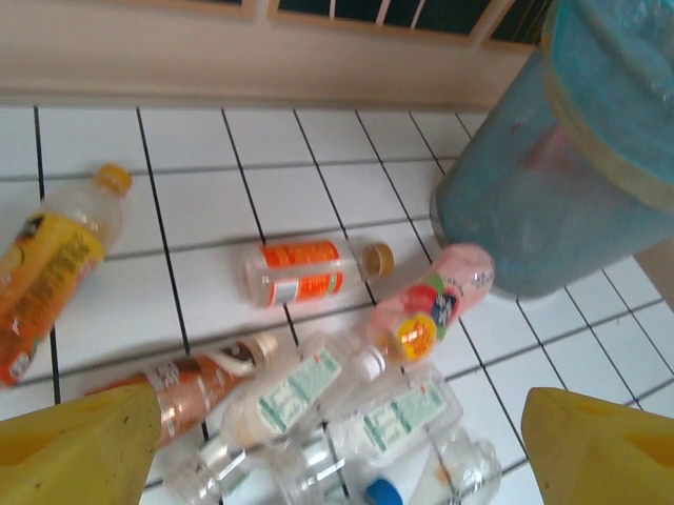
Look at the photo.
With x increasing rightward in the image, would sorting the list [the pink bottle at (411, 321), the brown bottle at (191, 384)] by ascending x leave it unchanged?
no
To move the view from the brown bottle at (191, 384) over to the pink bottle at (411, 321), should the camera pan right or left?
right
